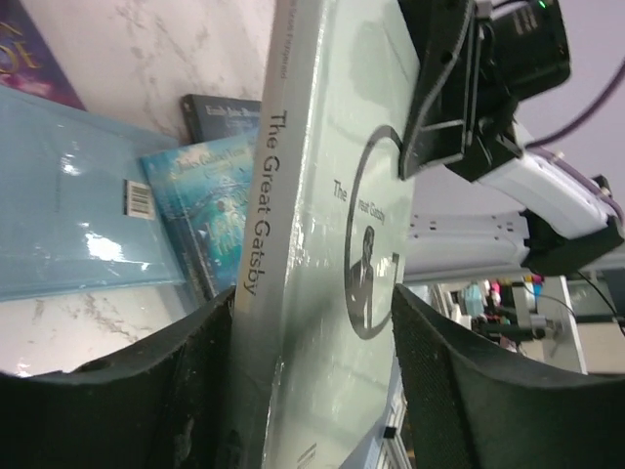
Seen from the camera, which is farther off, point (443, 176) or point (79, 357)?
point (443, 176)
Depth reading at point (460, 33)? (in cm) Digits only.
22
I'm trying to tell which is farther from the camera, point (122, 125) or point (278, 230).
point (122, 125)
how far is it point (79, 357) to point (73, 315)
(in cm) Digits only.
4
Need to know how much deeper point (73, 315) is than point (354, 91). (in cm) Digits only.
17
